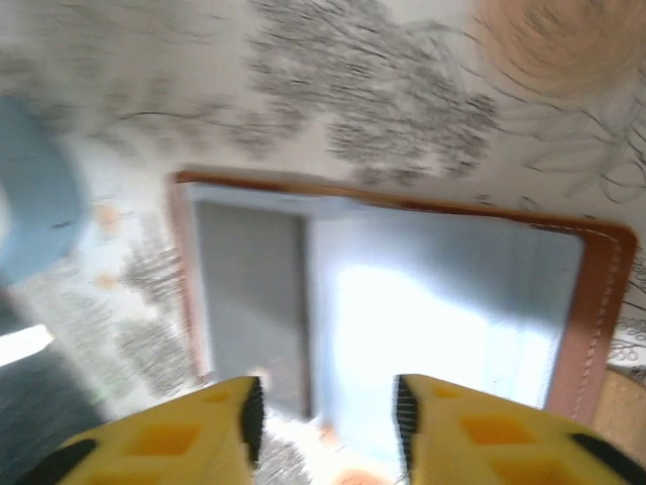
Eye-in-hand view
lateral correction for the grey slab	3 centimeters left.
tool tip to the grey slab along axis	6 centimeters.
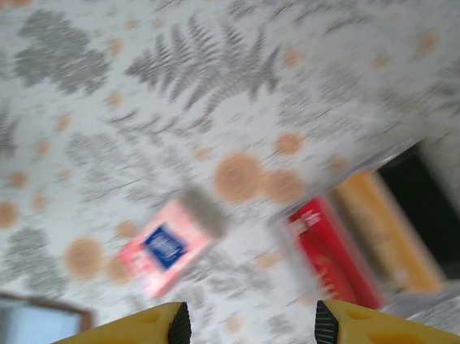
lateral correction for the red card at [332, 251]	6 centimeters right.
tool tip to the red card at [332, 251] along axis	12 centimeters.
